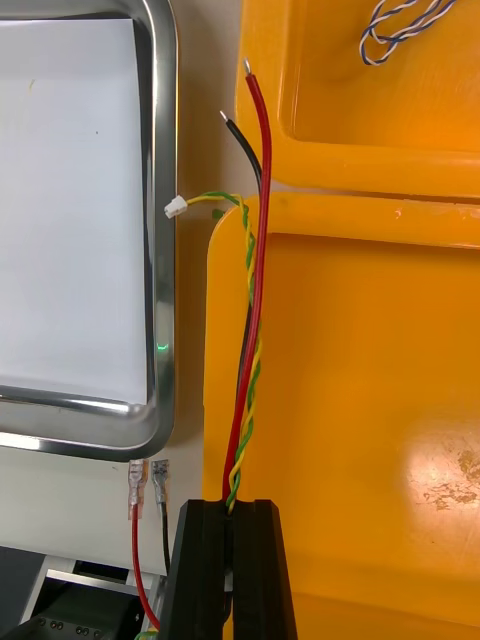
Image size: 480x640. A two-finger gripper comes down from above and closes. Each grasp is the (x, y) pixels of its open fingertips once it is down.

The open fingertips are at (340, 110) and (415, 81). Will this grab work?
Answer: No

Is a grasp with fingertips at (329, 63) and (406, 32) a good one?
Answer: Yes

